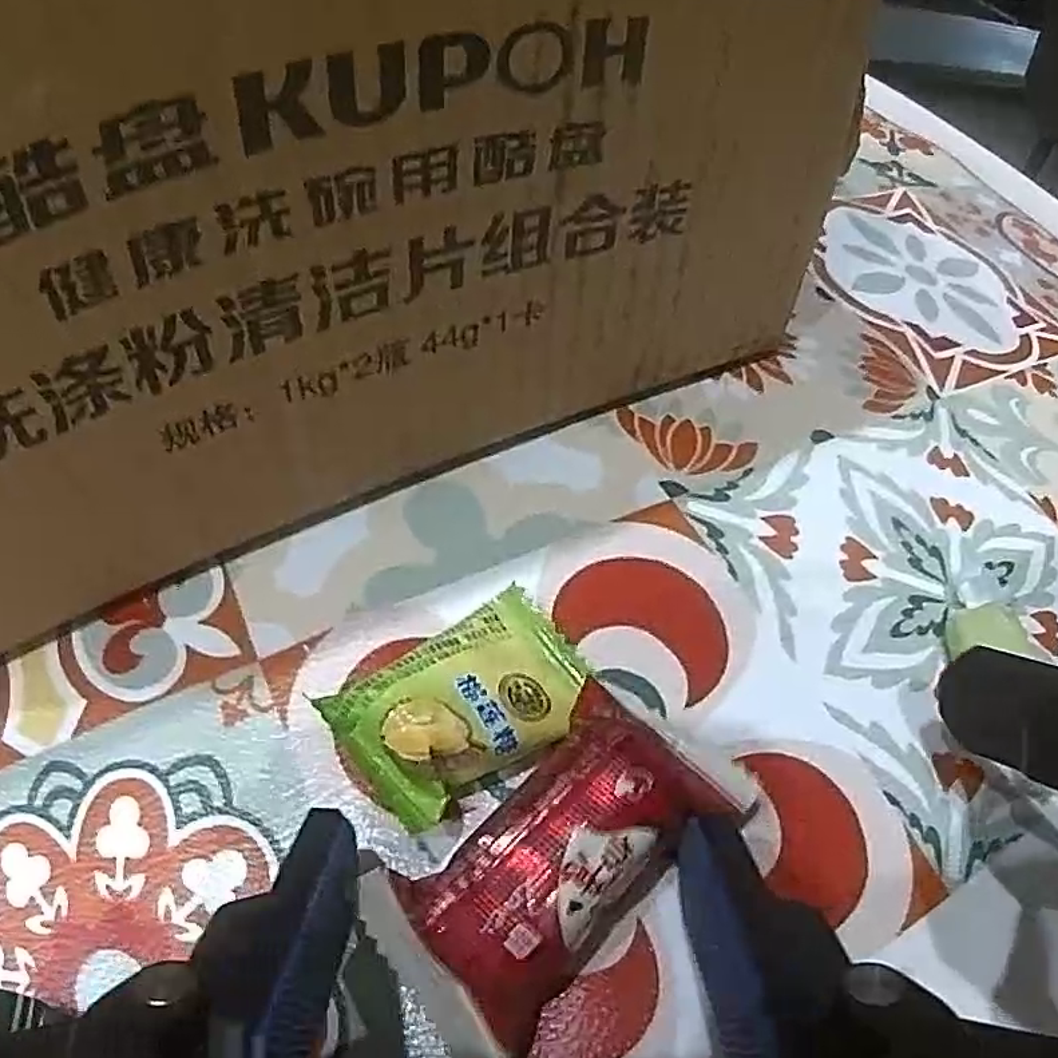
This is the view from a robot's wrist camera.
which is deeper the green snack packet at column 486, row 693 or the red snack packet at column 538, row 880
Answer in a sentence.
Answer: Out of the green snack packet at column 486, row 693 and the red snack packet at column 538, row 880, the one further from the camera is the green snack packet.
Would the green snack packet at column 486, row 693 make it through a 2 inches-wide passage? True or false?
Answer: true
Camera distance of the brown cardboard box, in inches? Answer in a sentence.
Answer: Along the camera's viewing axis, the brown cardboard box is 3.3 inches out.
